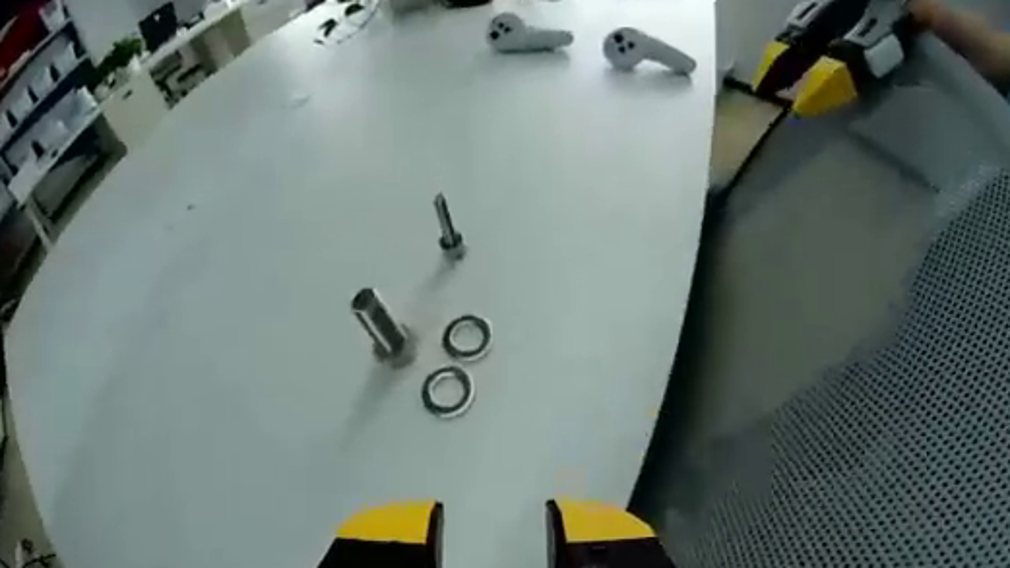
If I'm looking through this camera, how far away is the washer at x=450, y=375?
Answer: 27.5 cm
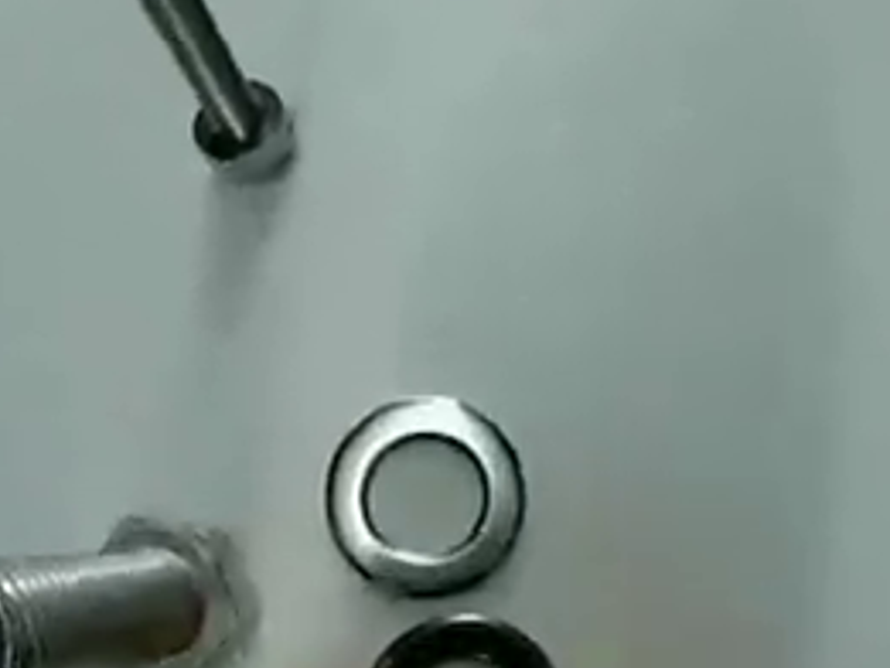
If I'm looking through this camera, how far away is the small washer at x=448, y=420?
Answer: 13.4 cm
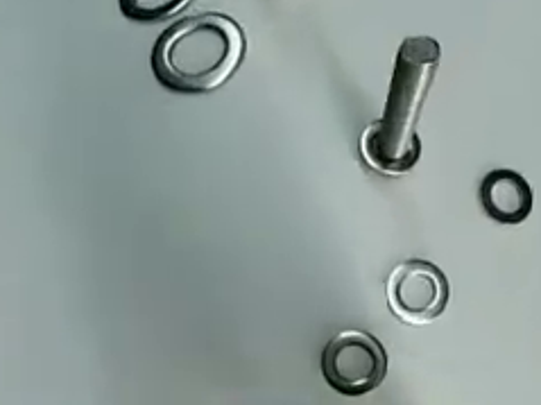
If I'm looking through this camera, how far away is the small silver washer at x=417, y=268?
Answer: 14.3 cm
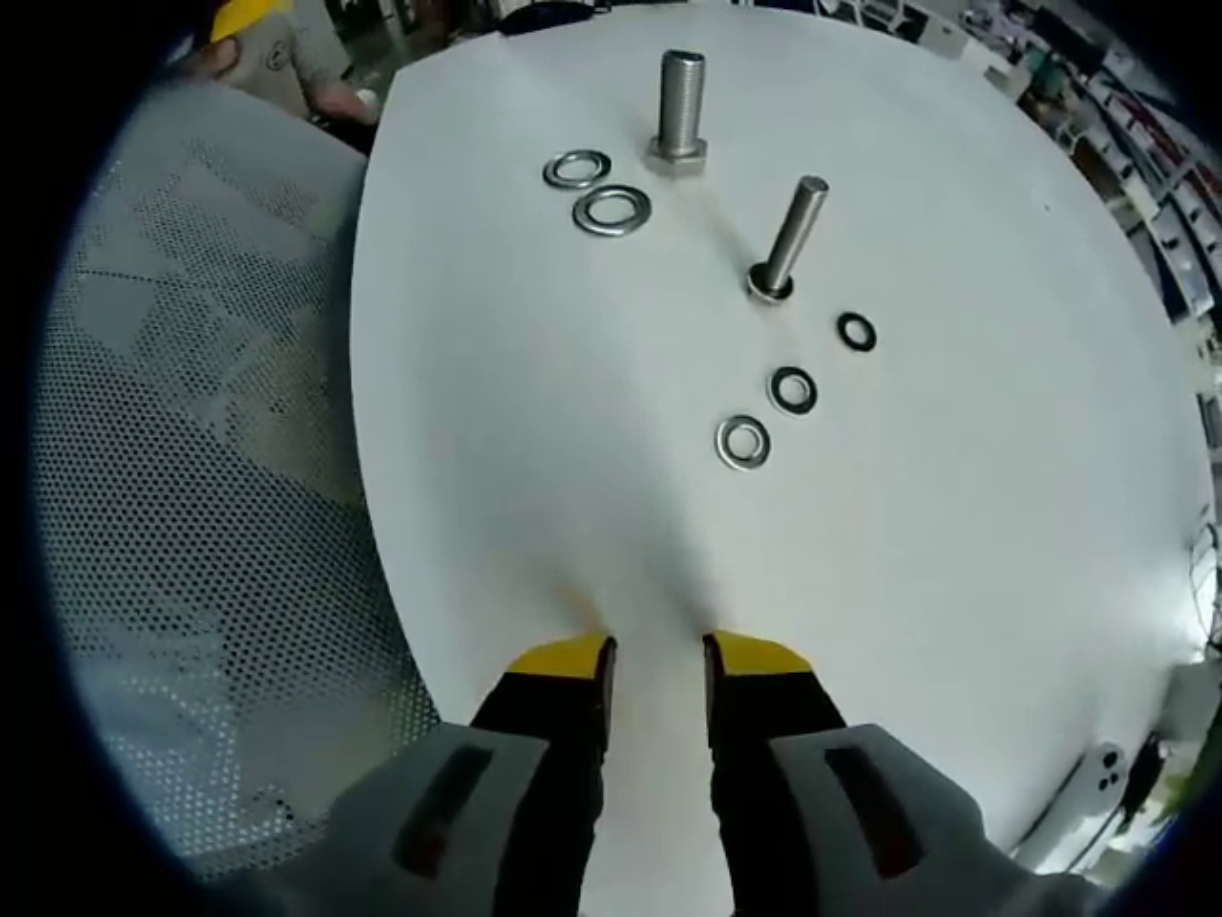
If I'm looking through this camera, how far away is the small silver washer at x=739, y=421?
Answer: 13.7 cm
